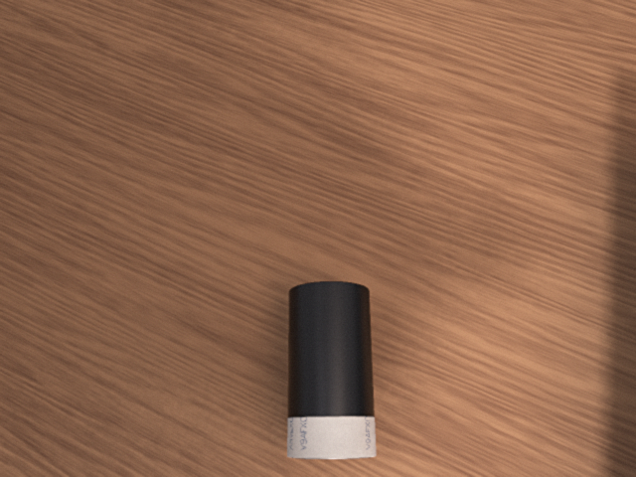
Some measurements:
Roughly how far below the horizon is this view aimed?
Roughly 70°
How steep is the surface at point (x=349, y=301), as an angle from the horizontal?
Roughly 32°
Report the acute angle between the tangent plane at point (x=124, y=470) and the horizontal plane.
Roughly 0°
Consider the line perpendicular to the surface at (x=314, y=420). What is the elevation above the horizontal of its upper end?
Roughly 73°
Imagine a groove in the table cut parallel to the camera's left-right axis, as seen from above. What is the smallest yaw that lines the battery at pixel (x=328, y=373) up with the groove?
Roughly 89°
